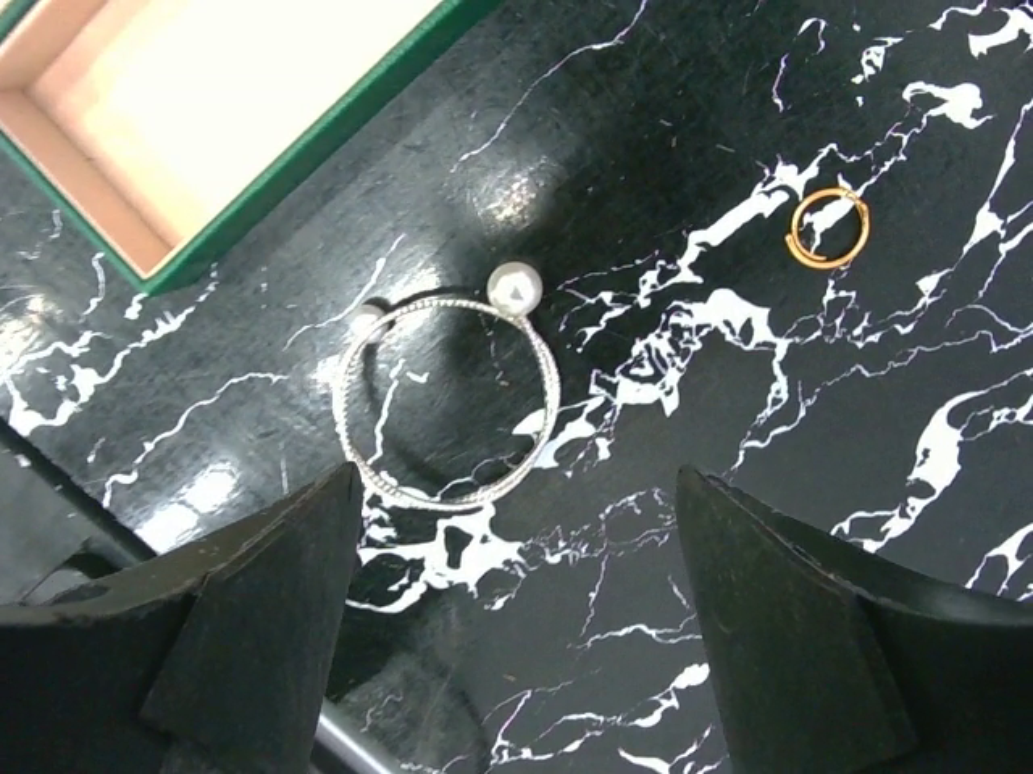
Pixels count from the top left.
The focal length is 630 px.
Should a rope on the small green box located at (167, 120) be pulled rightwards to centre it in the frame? yes
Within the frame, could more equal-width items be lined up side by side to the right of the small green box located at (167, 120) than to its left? yes
